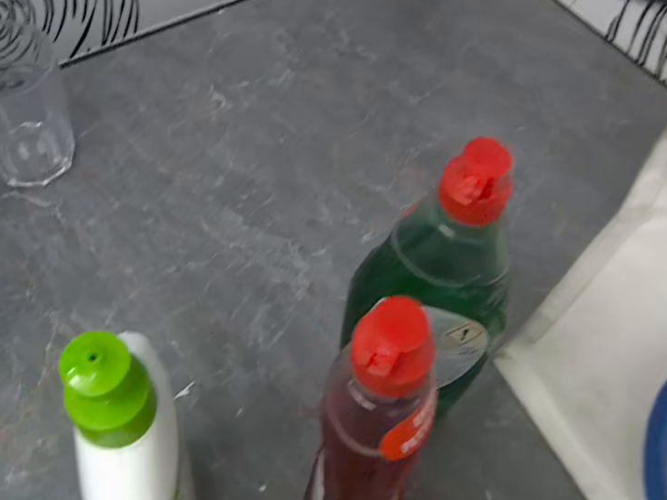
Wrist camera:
**Okay, the tabletop seen at [215, 175] versus the white bottle seen at [135, 471]: which one's closer to the camera?
[1] the tabletop
[2] the white bottle**
2

**Okay, the point at [257, 452] versus the point at [108, 383]: which one's closer to the camera?
[1] the point at [257, 452]
[2] the point at [108, 383]**
2

**Okay, the point at [578, 204] versus the point at [377, 368]: which one's closer to the camera?
[1] the point at [578, 204]
[2] the point at [377, 368]**
2

**Okay, the point at [463, 126] versus the point at [440, 332]: which one's closer to the camera?
[1] the point at [440, 332]
[2] the point at [463, 126]**
1

**Give me the range from the camera to the point at [362, 215].
[1] 24.8 centimetres
[2] 50.4 centimetres**
2

**How far would I have to move to get from the tabletop seen at [215, 175] to the white bottle seen at [135, 471] in a straight line?
[1] 148.6 centimetres
[2] 69.5 centimetres
[3] 15.2 centimetres
[4] 32.5 centimetres**
4

